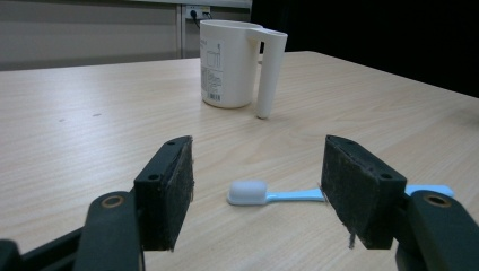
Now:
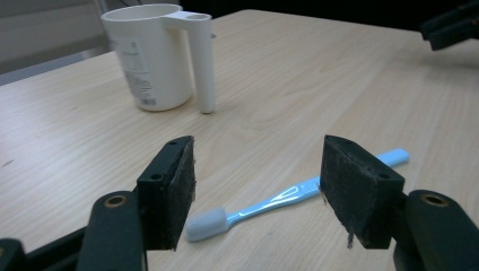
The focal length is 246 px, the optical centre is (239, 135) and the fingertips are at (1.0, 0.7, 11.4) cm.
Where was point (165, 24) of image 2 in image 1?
[248, 35]
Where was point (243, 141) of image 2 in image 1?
[290, 146]
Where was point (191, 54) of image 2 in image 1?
[263, 63]
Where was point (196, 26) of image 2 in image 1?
[274, 40]
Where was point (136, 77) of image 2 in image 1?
[211, 73]
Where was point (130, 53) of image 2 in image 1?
[213, 52]
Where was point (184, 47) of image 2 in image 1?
[257, 58]
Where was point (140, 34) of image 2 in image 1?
[226, 39]
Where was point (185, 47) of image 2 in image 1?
[258, 58]
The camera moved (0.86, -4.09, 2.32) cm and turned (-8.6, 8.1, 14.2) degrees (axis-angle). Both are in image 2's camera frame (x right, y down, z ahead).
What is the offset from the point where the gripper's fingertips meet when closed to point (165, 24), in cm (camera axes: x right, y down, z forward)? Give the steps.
Same point in image 1: (248, 35)
Lens distortion: small
Corrected for the turn = (248, 35) rotated by (8.6, -8.1, -14.2) degrees = (181, -7)
Disparity in y = -7 - 24 = -31 px
Pixels from centre = -7 - 135 = -142 px
Depth = (focal length * move down - pixels from centre * move ahead) / disparity = (246 * (-4.09) - (-142) * 2.32) / (-31) = (-1006.14 - (-329.44)) / (-31) = -676.7 / (-31) = 21.8 cm
Right of the camera = (x - centre x) * depth / focal length = (165 - 239) * 21.8 / 246 = -6.6 cm
Down from the camera = (y - centre y) * depth / focal length = (24 - 135) * 21.8 / 246 = -9.8 cm
From the fingertips = (right, down, depth) - fingertips = (-6.6, -9.8, 21.8) - (1.0, 0.7, 11.4) = (-7.6, -10.5, 10.4) cm
Is that point where the fingertips would close? no
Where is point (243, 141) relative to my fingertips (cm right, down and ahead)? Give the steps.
Same point in image 1: (290, 146)
Lens distortion: small
Corrected for the turn = (290, 146) rotated by (8.6, -8.1, -14.2) degrees = (252, 101)
Disparity in y = 101 - 141 = -40 px
Pixels from centre = 101 - 135 = -34 px
Depth = (focal length * move down - pixels from centre * move ahead) / disparity = (246 * (-4.09) - (-34) * 2.32) / (-40) = (-1006.14 - (-78.88)) / (-40) = -927.26 / (-40) = 23.2 cm
Right of the camera = (x - centre x) * depth / focal length = (243 - 239) * 23.2 / 246 = 0.4 cm
Down from the camera = (y - centre y) * depth / focal length = (141 - 135) * 23.2 / 246 = 0.6 cm
From the fingertips = (right, down, depth) - fingertips = (0.4, 0.6, 23.2) - (1.0, 0.7, 11.4) = (-0.6, -0.1, 11.8) cm
Is that point where the fingertips would close? no
